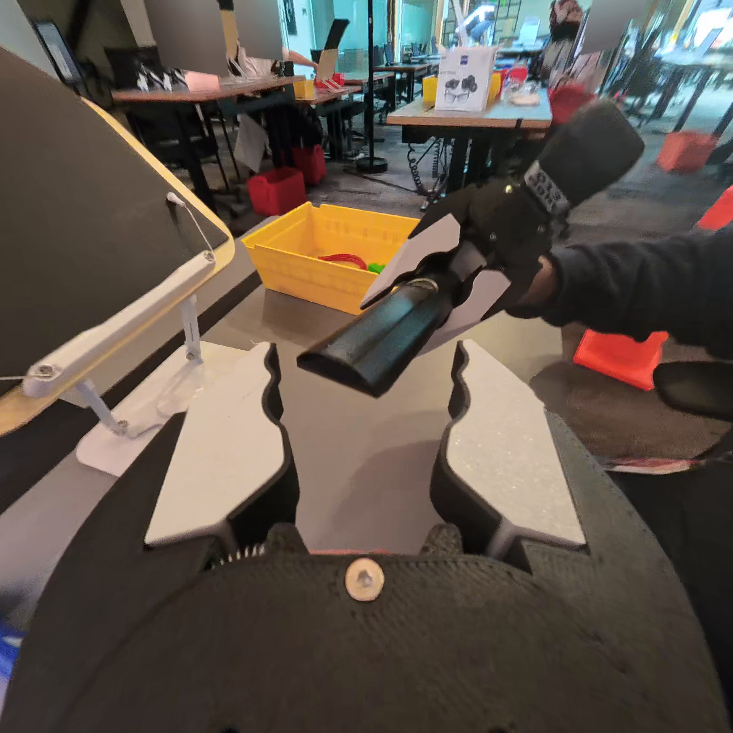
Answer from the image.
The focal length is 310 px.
I'd like to know how much farther pixel 694,98 is than the white stand at 134,420 from where the camera is. Use cm. Answer in JSON. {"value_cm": 321.8}
Report the depth value at the yellow bin at 317,262. Use cm. Answer in JSON. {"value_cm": 49.8}
Are the camera and pixel 429,683 separated by more than 6 centimetres? Answer in JSON. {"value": false}
Estimate the camera's range to pixel 220,276. Use cm. Answer in JSON. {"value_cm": 66.9}
For this image, is pixel 729,281 less than 20 centimetres away from the camera? Answer in JSON. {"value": false}
Please give distance of the white stand at 134,420 from the yellow bin at 317,262. Use cm. Answer in JSON. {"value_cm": 34.4}
is the camera less than 100 centimetres away from pixel 166,353
Answer in JSON. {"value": true}
